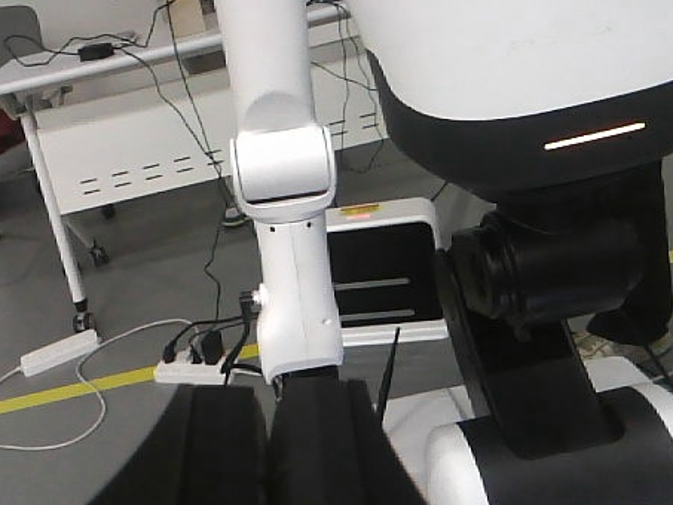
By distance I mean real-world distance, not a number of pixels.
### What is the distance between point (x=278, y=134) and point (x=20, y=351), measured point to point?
Approx. 187.6 centimetres.

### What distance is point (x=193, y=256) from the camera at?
Approx. 263.8 centimetres.

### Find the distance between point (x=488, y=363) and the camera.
Approx. 95.5 centimetres.

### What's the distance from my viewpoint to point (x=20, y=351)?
Approx. 225.0 centimetres.

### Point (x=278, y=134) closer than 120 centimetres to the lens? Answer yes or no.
Yes.

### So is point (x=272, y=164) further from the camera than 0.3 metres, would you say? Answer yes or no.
Yes.

